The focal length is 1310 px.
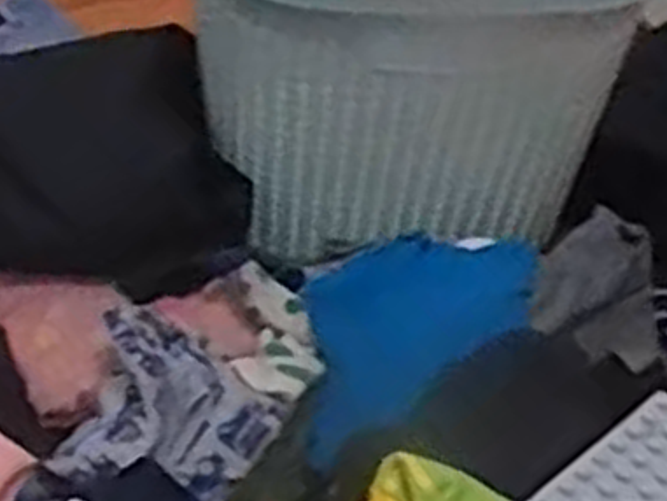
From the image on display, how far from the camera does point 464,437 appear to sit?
3.402ft

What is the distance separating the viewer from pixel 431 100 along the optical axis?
1093 millimetres

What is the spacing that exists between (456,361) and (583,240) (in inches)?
6.87

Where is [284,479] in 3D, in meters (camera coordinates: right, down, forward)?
(-0.038, 0.176, 1.010)

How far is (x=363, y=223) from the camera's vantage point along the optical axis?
118.2cm

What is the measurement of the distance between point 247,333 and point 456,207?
0.219 meters

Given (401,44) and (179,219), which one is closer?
(401,44)

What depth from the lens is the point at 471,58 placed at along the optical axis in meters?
1.072

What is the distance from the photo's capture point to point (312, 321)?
1085 mm

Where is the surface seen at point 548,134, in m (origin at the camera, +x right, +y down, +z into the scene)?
(0.182, -0.099, 1.140)

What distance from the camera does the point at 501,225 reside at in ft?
3.886

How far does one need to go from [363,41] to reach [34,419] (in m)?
0.403

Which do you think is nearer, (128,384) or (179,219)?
(128,384)

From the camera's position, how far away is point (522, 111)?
3.658ft

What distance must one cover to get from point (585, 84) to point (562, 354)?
0.230 metres

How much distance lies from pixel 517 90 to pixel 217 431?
37.3cm

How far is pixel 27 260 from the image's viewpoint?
118.4 centimetres

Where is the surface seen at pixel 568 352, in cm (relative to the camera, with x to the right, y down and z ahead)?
(18.6, 8.2, 107.2)

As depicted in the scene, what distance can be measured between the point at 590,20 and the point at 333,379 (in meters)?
0.353

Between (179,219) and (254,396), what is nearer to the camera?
(254,396)

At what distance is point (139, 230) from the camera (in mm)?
1187
